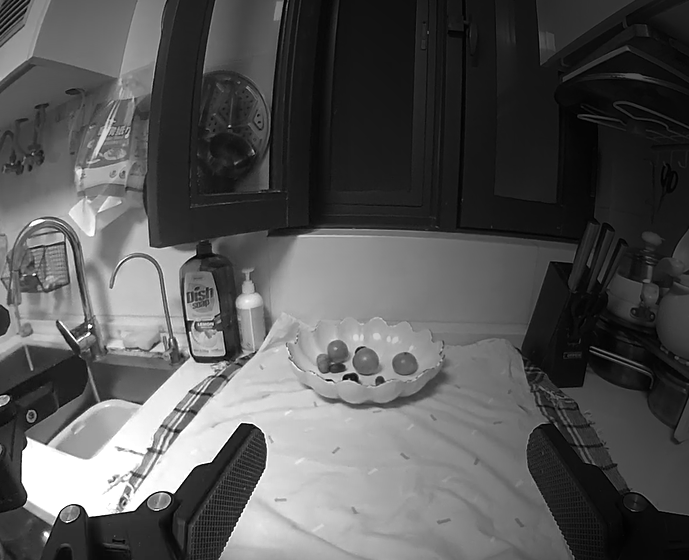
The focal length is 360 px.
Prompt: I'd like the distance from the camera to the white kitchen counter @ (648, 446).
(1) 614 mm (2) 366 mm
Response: (2) 366 mm

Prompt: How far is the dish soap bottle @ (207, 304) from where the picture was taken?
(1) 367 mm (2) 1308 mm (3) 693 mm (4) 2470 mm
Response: (3) 693 mm

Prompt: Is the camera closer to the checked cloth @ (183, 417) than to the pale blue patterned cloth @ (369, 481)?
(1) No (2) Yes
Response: (1) No

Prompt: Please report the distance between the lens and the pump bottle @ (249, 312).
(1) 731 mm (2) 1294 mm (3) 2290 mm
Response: (1) 731 mm

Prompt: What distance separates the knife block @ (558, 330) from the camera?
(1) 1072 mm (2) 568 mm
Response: (2) 568 mm

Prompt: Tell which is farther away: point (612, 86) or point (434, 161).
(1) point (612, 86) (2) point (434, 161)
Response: (2) point (434, 161)

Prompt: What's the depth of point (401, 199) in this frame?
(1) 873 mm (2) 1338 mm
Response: (1) 873 mm

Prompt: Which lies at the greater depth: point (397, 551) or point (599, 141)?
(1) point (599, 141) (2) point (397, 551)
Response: (1) point (599, 141)

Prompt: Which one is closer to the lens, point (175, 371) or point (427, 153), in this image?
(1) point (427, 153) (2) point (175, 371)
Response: (2) point (175, 371)

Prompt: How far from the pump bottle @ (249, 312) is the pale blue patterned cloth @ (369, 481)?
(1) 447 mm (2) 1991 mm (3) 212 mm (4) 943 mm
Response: (1) 447 mm

